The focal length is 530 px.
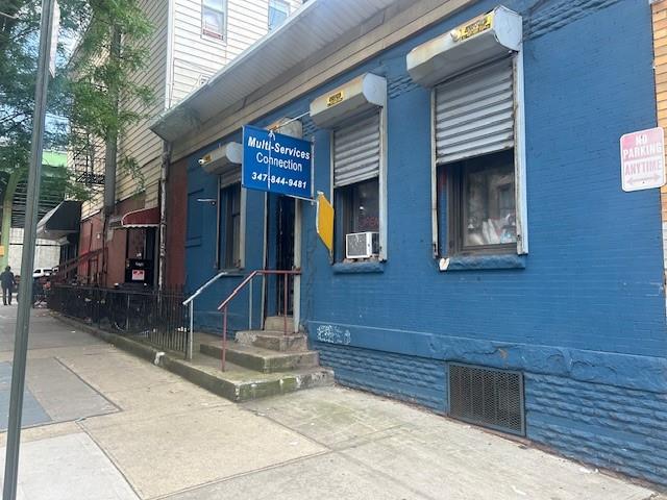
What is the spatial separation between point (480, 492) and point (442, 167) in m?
3.41

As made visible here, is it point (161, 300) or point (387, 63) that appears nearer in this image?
point (387, 63)

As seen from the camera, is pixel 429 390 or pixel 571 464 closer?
pixel 571 464

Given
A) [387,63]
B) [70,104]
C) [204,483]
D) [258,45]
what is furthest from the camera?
[70,104]

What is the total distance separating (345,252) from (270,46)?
3569mm

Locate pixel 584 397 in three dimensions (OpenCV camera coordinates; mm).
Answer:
(2103, 1237, 4469)

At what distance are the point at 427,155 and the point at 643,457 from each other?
3.57 meters

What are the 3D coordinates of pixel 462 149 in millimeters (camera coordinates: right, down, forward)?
(1365, -1067, 5648)

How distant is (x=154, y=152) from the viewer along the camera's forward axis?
45.1 feet

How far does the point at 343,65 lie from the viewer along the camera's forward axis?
7.46 m

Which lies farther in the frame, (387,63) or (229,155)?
(229,155)

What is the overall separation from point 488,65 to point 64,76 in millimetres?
7874

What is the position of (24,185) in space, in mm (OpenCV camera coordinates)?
(-12547, -2602, 21625)

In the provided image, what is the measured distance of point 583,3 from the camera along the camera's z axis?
4.70 m

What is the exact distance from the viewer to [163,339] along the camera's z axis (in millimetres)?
8844

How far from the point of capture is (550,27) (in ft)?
16.2

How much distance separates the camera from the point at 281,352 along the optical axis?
7348mm

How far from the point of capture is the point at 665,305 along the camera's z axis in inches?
157

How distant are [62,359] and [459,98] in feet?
24.6

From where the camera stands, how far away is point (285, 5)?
15.4 m

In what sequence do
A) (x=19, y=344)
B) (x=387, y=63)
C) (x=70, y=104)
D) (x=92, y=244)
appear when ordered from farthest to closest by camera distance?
1. (x=92, y=244)
2. (x=70, y=104)
3. (x=387, y=63)
4. (x=19, y=344)

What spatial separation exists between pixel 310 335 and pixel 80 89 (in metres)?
6.41

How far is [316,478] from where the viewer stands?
13.3ft
